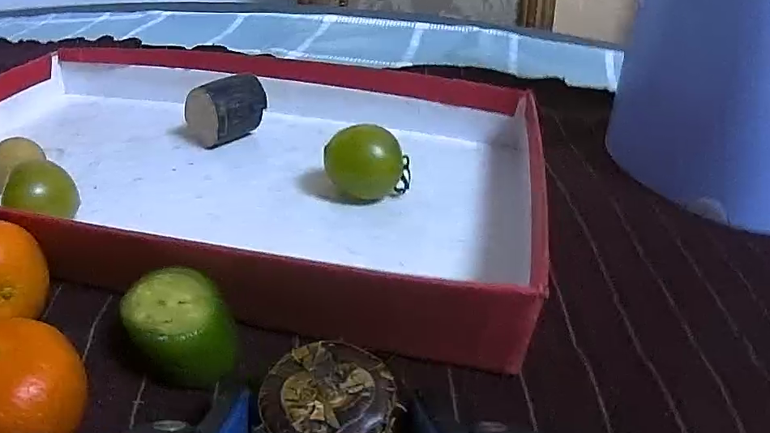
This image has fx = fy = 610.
To keep a napkin apart from the short dark cylindrical stub, which side of the photo, left or right, should it be placed on?
[A] right [B] left
Answer:
[A]
Would the camera flash's light be stronger by the time it reached the cut green fruit at (180, 325) than at the round green fruit at (362, 160)?
[A] yes [B] no
Answer:
[A]
If the tall blue plastic kettle stays put and the round green fruit at (362, 160) is nudged sideways toward it, is the round green fruit at (362, 160) nudged left or right?
[A] right [B] left
Answer:
[A]
If the wrist camera were rolled a half turn about its viewing axis before the shot, which side of the round green fruit at (362, 160) would the short dark cylindrical stub appear on, left or right?
[A] right [B] left
Answer:
[A]
Counting sideways only, which of the tall blue plastic kettle or the cut green fruit at (180, 325) sits farther from the left side of the frame?
[A] the tall blue plastic kettle [B] the cut green fruit
Answer:
[A]
